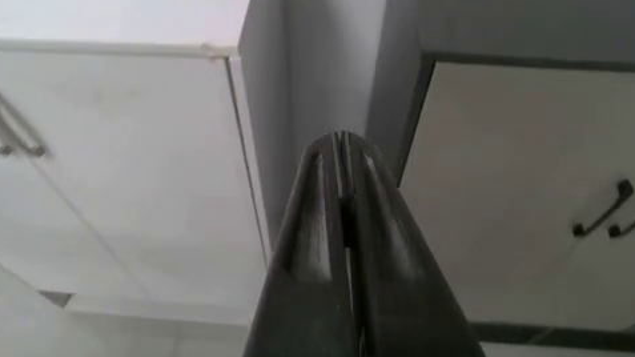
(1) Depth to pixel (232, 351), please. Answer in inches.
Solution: Roughly 41 in.
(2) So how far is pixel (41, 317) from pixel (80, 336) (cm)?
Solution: Roughly 13 cm.
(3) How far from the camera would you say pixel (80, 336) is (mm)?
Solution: Roughly 1106 mm.
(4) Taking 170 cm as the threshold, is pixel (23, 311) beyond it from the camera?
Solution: No.
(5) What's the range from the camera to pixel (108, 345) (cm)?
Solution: Roughly 109 cm.
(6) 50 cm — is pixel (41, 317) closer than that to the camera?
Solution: No.
